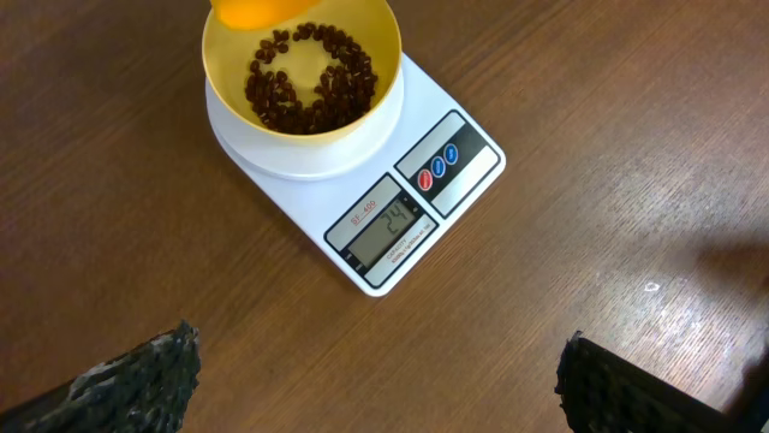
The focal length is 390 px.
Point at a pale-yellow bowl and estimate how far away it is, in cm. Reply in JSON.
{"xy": [369, 30], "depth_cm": 26.5}
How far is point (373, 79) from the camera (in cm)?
27.4
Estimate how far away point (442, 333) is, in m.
0.29
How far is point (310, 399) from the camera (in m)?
0.28
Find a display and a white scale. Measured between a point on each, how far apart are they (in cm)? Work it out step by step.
Display: at (393, 220), depth: about 28.8 cm
White scale: at (375, 191), depth: about 28.7 cm
Offset in the image plane: about 2.5 cm
Depth offset = 28.8 - 28.7 = 0.1 cm
Distance = sqrt(offset in the image plane^2 + depth offset^2) = sqrt(2.5^2 + 0.1^2) = 2.5 cm
